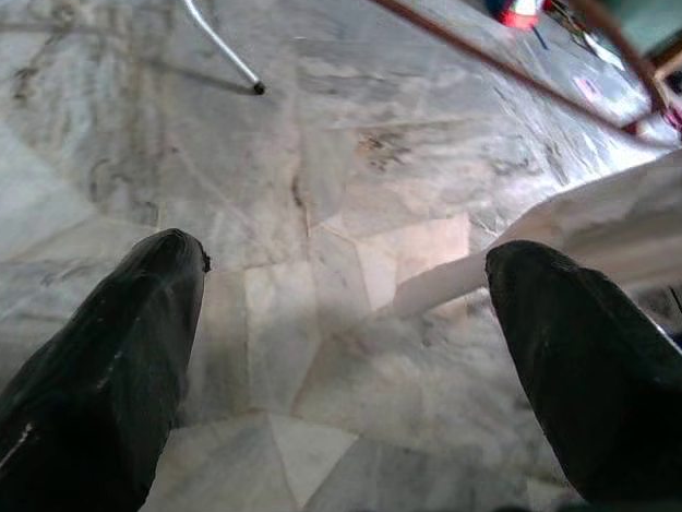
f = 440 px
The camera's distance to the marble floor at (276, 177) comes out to 1.009 metres.
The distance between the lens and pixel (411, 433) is 0.909 metres.
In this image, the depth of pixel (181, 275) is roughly 0.083 metres.
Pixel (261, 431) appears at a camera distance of 0.796 metres.
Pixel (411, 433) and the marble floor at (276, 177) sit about 0.630 metres from each other.
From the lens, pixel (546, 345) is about 0.078 metres away.
